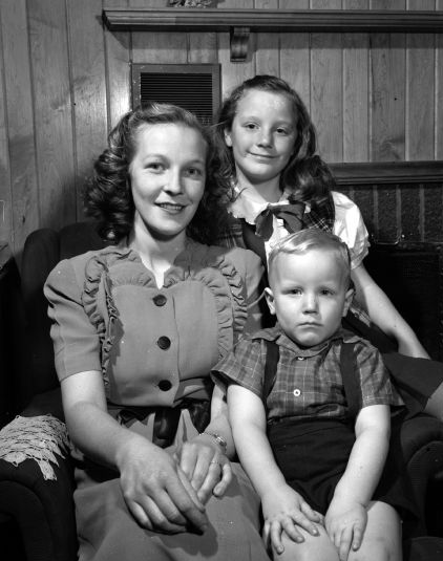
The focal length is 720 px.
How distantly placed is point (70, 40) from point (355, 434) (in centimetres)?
181

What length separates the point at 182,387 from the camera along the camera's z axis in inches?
64.6

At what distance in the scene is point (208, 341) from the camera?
1667 millimetres

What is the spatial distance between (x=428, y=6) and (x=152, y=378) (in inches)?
78.6

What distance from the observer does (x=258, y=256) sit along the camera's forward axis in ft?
6.48

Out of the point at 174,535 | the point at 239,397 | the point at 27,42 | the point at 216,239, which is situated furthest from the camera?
the point at 27,42

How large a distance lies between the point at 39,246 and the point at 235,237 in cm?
59

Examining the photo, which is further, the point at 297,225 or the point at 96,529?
the point at 297,225

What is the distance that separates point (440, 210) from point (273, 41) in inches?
37.9

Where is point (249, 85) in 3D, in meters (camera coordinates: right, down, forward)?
(0.09, -0.62, 2.28)

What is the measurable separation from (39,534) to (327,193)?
4.44 ft

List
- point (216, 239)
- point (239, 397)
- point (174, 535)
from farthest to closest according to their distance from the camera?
point (216, 239)
point (239, 397)
point (174, 535)

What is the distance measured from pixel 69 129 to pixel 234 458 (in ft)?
4.97

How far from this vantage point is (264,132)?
86.4 inches

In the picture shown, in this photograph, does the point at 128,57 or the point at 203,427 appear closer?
the point at 203,427

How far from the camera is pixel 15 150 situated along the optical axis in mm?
2617

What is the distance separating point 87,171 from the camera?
2.68 meters

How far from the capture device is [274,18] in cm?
261

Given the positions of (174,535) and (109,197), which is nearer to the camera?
(174,535)

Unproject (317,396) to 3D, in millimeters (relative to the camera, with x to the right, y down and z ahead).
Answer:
(204, 248, 1527)

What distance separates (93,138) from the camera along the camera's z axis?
8.78 ft

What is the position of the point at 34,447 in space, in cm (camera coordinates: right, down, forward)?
(-39, 35, 151)

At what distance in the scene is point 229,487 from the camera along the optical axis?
1.40 meters
